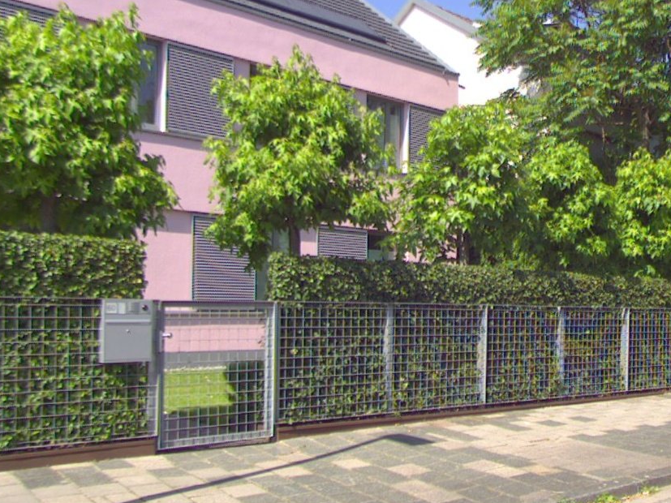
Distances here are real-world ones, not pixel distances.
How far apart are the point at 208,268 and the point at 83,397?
26.4ft

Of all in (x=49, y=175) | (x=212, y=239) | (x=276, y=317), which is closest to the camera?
(x=49, y=175)

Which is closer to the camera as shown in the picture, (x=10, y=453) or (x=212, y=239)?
(x=10, y=453)

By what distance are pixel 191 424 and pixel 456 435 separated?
2.96 m

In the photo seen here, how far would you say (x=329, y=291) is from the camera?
871 centimetres

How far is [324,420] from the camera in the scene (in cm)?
858

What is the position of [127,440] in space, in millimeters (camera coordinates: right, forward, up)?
(-1826, 7374, -1631)

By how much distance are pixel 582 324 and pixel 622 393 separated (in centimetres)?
127

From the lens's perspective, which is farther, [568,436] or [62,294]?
[568,436]

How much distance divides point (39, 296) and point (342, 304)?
3067mm

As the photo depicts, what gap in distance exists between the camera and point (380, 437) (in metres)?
8.25

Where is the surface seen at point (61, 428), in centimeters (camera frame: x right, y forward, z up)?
(-232, 716, -147)

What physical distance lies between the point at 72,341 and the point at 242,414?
2228mm

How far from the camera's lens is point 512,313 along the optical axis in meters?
10.3

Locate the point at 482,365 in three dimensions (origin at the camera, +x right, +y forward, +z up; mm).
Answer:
(1837, 9843, -1366)

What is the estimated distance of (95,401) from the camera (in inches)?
288

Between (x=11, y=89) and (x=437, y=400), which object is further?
(x=437, y=400)

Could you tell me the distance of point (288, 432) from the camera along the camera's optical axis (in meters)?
8.26

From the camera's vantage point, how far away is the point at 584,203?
1103cm

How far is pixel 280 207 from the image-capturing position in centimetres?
849

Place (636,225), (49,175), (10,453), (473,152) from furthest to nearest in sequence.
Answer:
(636,225), (473,152), (49,175), (10,453)

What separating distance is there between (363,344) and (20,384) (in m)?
3.53

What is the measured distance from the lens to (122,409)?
7.40 metres
